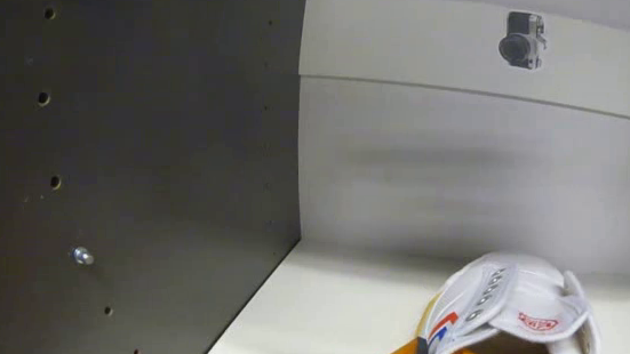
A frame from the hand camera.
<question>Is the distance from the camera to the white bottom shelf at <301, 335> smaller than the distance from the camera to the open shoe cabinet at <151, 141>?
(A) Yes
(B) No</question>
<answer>B</answer>
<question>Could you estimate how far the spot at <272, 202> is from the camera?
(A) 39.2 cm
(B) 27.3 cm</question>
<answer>B</answer>
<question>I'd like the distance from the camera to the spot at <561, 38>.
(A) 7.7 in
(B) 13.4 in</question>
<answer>A</answer>
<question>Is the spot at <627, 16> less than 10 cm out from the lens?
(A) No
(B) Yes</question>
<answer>A</answer>
